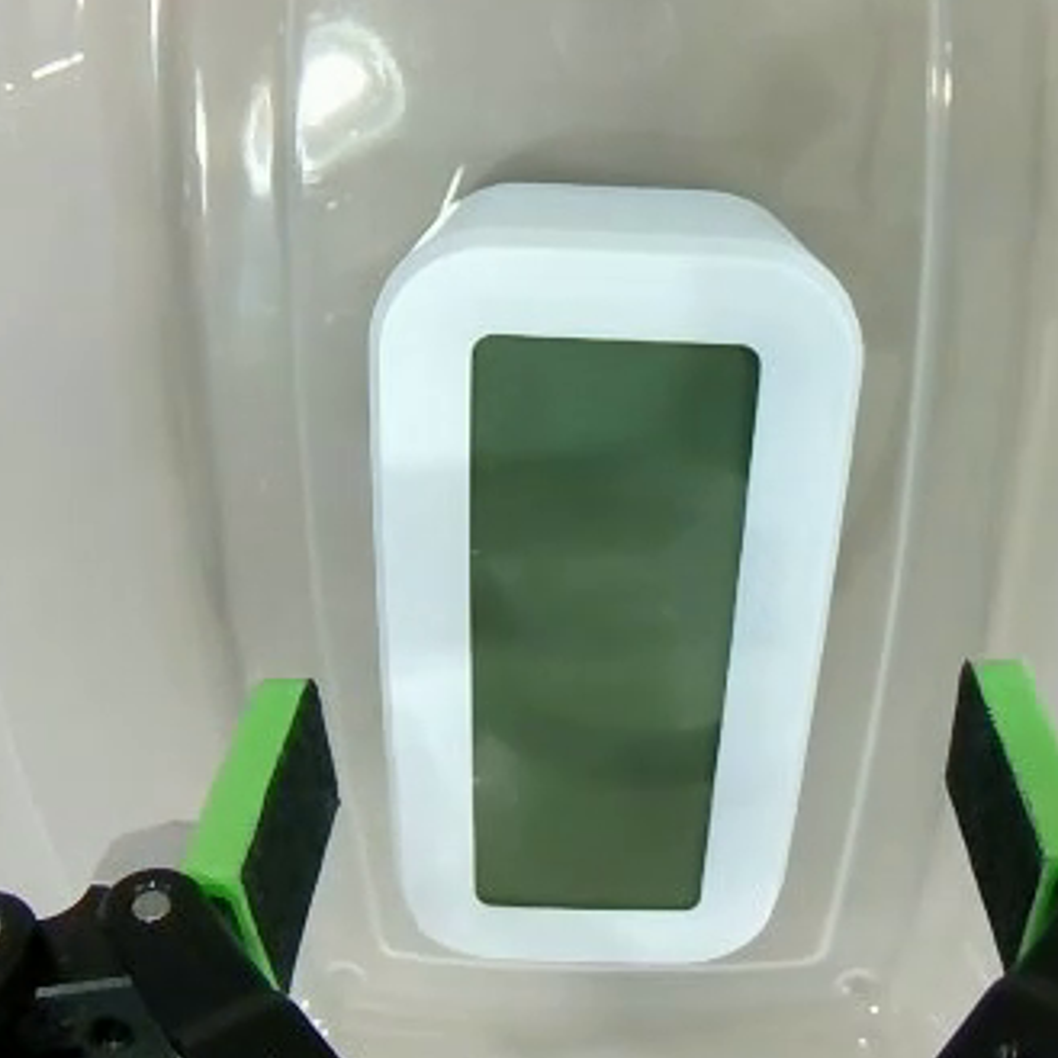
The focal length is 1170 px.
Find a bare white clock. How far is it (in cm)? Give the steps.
Position in the image: (615, 567)
Edges: (382, 569), (832, 578)
Apparent size = √((832 - 382)² + (578 - 569)²) = 450 px
True size ≈ 6.7 cm
Depth = focal length × true size / apparent size = 1170 × 6.7 / 450 = 17.4 cm
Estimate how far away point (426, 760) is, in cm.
18.2
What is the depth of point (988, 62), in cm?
19.2
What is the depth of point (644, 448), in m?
0.166
